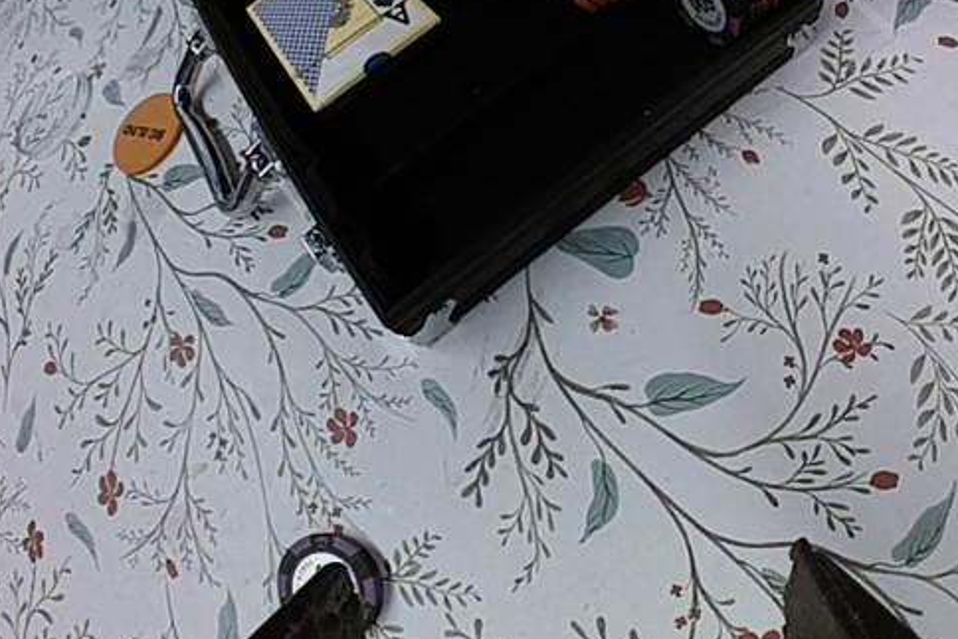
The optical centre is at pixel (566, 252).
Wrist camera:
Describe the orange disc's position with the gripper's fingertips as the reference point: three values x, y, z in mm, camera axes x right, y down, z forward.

(-216, -115, 208)

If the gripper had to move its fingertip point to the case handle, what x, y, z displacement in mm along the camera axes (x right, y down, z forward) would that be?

(-151, -83, 187)

